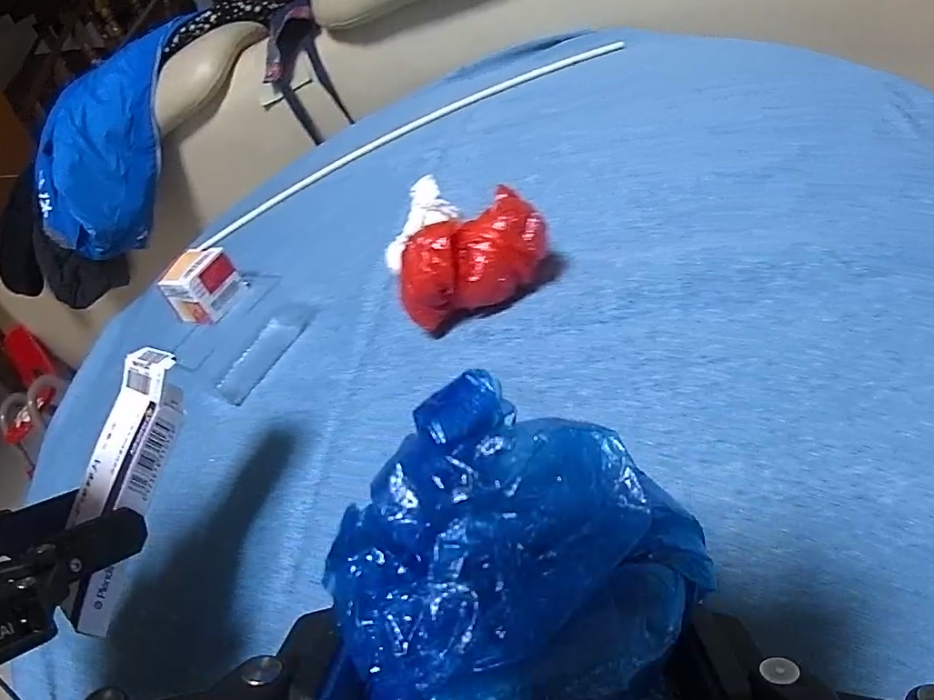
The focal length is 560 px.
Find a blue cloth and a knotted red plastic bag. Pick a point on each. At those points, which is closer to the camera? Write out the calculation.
Blue cloth: at (95, 165), depth ≈ 69.9 cm
Knotted red plastic bag: at (475, 263), depth ≈ 26.7 cm
Compare the depths: 26.7 < 69.9
Closer to the camera: knotted red plastic bag
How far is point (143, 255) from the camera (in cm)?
103.5
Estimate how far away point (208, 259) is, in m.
0.400
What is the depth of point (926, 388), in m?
0.175
